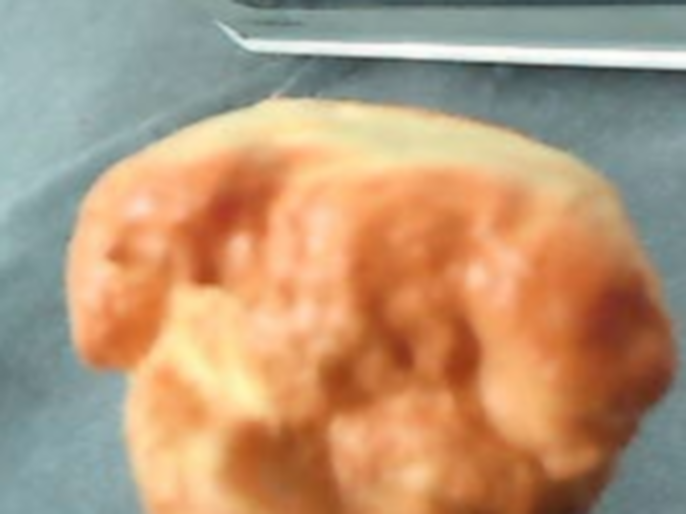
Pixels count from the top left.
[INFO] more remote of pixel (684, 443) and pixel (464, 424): pixel (684, 443)
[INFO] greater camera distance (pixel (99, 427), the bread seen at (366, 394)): pixel (99, 427)
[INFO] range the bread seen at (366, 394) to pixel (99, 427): 18 inches
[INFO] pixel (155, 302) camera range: 3 inches
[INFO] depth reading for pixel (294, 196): 3 inches
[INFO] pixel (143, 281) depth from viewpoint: 3 inches
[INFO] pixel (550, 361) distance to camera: 3 inches
